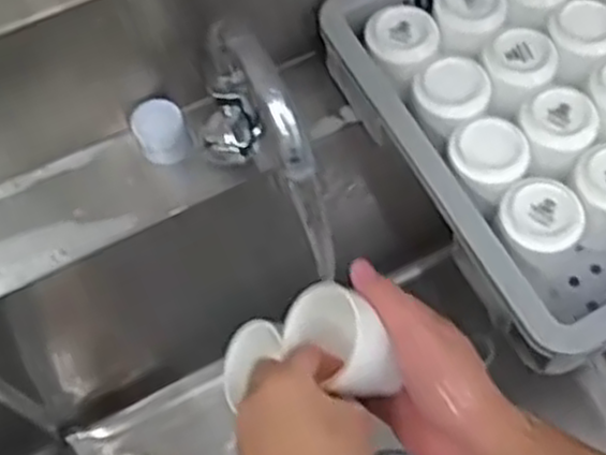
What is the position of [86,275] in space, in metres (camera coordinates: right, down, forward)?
(-0.258, 0.056, 1.000)

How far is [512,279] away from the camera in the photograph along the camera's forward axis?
56.0cm

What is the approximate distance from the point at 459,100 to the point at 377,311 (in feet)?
0.686

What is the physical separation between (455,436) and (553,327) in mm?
112

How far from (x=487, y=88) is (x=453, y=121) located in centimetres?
4.3

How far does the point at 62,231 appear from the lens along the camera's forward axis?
70.1 cm

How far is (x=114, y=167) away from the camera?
2.324ft

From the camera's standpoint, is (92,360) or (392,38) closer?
(392,38)

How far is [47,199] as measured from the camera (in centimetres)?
70.9

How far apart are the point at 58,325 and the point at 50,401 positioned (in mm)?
93

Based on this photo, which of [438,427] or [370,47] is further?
[370,47]

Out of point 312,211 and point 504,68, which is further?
point 504,68

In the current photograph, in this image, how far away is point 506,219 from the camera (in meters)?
0.593

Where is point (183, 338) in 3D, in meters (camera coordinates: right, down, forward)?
(-0.152, 0.141, 1.069)

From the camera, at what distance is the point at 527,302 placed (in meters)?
0.554

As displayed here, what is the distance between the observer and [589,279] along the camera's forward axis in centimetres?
63.7

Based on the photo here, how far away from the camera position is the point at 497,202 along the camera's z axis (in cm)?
60.6

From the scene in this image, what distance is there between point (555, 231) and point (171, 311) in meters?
0.606

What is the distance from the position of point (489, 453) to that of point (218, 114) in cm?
33.3

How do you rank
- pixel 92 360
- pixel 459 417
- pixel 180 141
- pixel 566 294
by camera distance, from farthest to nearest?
pixel 92 360
pixel 180 141
pixel 566 294
pixel 459 417

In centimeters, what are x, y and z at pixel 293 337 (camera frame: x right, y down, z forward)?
(-0.6, 7.4, 55.7)

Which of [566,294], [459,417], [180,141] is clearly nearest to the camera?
[459,417]

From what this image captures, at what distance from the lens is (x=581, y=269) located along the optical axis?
2.100 feet
